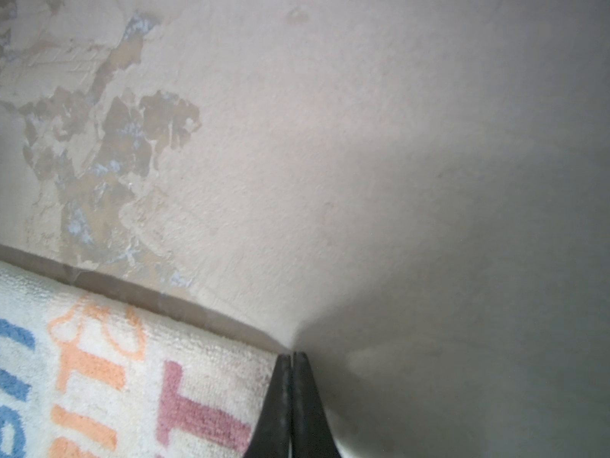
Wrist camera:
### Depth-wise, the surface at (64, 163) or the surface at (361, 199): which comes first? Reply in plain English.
Pretty sure it's the surface at (361, 199).

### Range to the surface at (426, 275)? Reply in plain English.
It's 9.0 cm away.

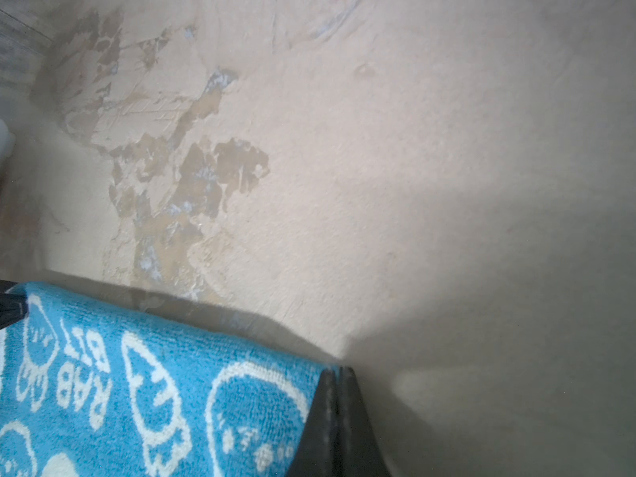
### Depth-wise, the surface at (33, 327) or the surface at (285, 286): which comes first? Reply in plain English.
Pretty sure it's the surface at (285, 286).

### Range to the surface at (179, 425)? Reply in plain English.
It's 12.5 cm away.

